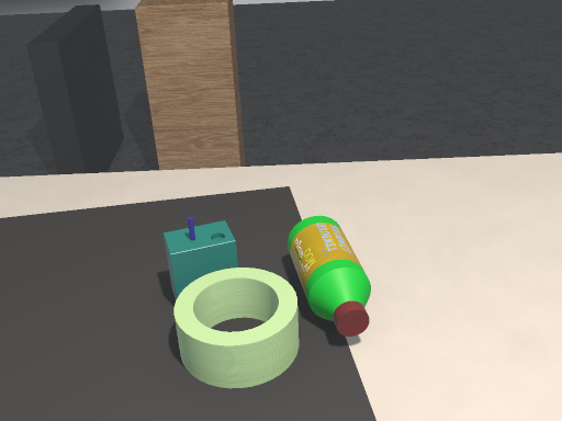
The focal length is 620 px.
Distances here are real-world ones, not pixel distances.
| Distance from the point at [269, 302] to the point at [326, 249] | 74 mm |
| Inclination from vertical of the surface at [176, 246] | 90 degrees |
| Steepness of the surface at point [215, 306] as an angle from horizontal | 90 degrees |
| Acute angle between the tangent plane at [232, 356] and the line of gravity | 0 degrees |
